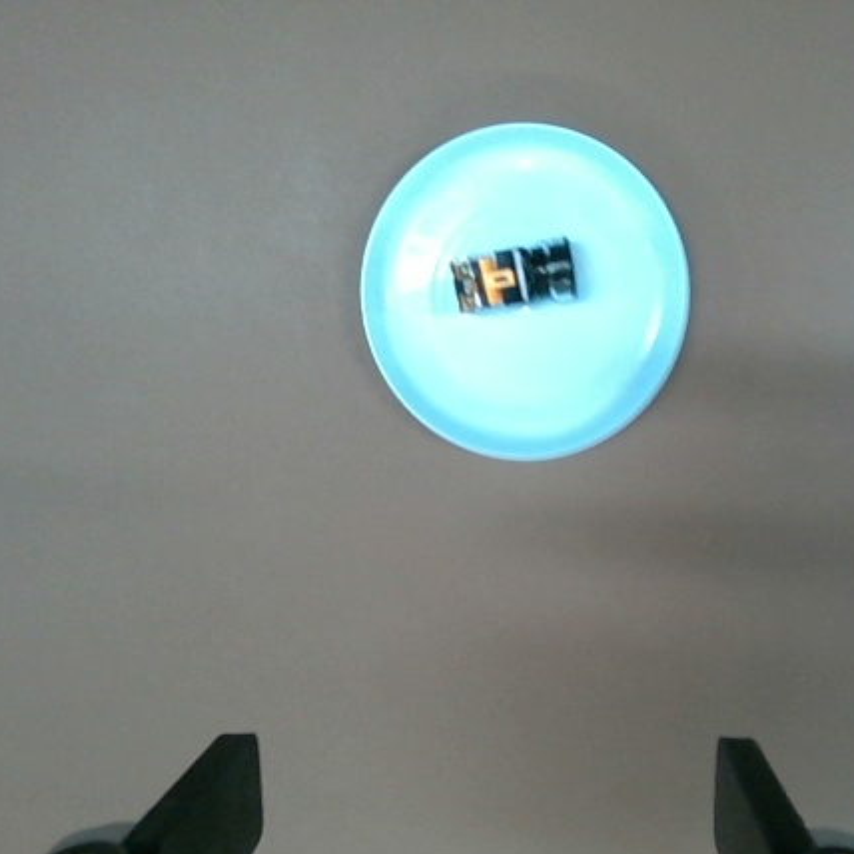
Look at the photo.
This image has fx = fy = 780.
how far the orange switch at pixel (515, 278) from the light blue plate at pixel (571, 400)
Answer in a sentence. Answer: A straight line from the orange switch to the light blue plate would be 0.081 m long.
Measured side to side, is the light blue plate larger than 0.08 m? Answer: Yes.
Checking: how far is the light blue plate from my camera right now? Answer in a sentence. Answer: Looking through the camera, the light blue plate is about 0.461 m away.
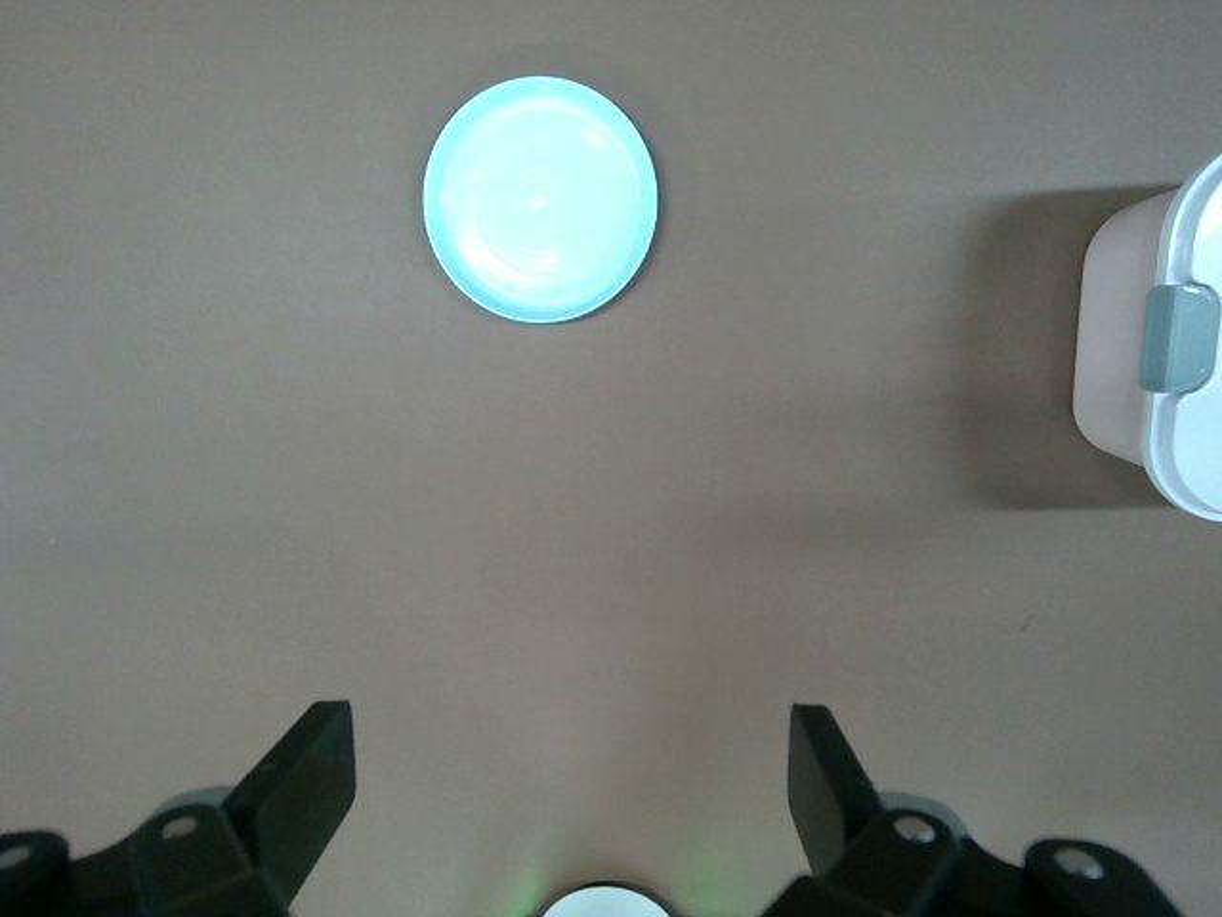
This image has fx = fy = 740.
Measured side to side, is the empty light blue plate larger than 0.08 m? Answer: Yes.
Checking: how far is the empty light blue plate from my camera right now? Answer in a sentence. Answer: Looking through the camera, the empty light blue plate is about 0.590 m away.
